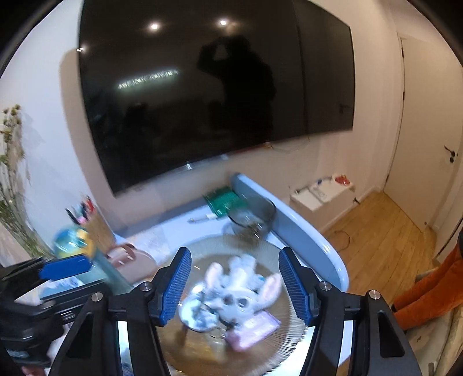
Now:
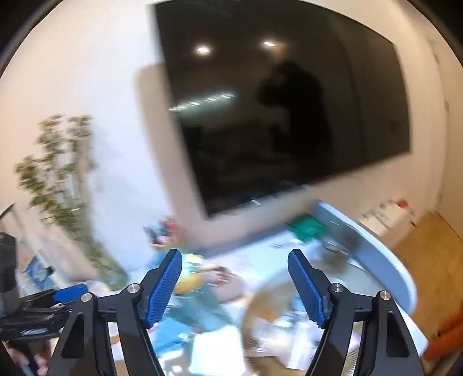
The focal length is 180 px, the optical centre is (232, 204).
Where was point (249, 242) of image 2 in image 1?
[166, 218]
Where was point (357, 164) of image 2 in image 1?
[281, 135]
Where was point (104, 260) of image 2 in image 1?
[38, 247]
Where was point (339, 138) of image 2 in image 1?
[258, 107]
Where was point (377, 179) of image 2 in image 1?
[312, 154]
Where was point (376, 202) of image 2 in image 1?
[313, 177]
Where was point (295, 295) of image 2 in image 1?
[204, 273]
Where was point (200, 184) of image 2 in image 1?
[104, 162]
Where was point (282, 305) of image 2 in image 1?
[191, 283]
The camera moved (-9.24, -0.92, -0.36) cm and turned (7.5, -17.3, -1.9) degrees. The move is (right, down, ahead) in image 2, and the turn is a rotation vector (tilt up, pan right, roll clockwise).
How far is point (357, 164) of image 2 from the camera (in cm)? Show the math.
Same point in image 1: (281, 135)
Lens distortion: too large to triangulate
Depth ~ 43.6 cm
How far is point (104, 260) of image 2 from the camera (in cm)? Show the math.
Same point in image 1: (38, 247)
Lens distortion: too large to triangulate
Depth ~ 42.4 cm
